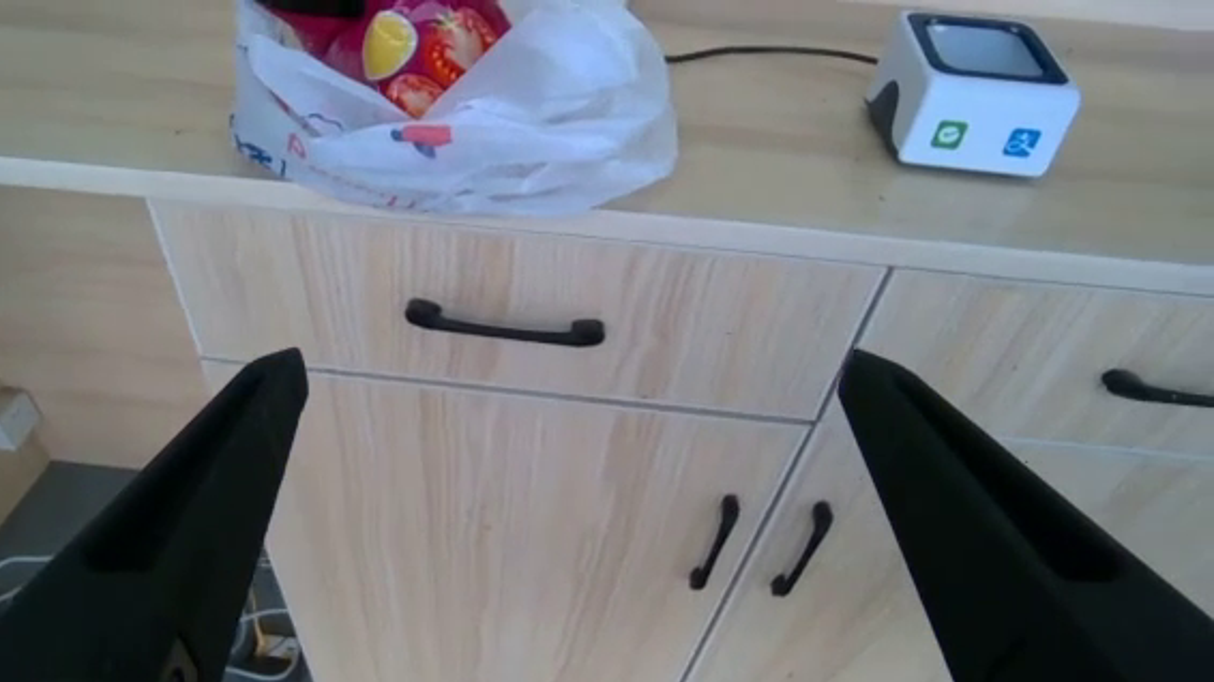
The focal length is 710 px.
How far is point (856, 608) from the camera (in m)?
0.68
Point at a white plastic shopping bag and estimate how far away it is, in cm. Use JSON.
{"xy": [543, 138], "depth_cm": 36.0}
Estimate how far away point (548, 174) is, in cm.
37.8
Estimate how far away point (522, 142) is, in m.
0.36
